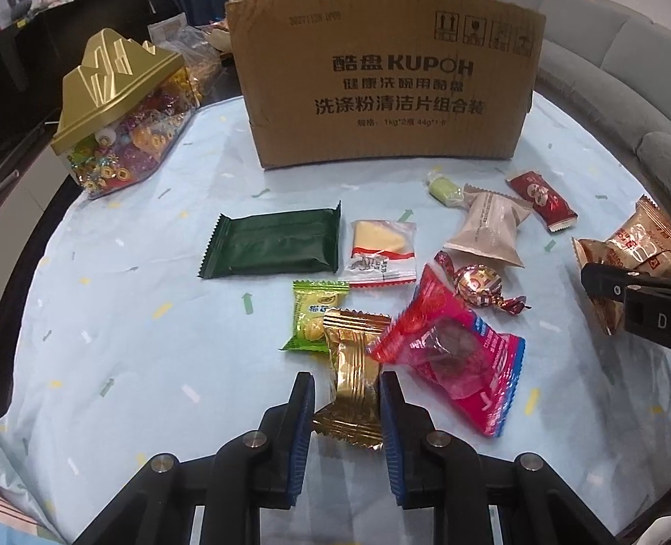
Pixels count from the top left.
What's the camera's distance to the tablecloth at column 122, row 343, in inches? Depth: 6.6 inches.
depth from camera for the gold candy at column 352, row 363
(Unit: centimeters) About 12.0 centimeters.
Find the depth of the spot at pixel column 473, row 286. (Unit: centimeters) Around 15.7 centimeters.
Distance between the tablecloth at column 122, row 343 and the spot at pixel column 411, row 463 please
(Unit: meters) About 0.191 meters, straight-line.
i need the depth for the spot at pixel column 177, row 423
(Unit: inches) Maybe 5.3 inches.
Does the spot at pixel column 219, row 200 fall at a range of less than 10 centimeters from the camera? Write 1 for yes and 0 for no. 0
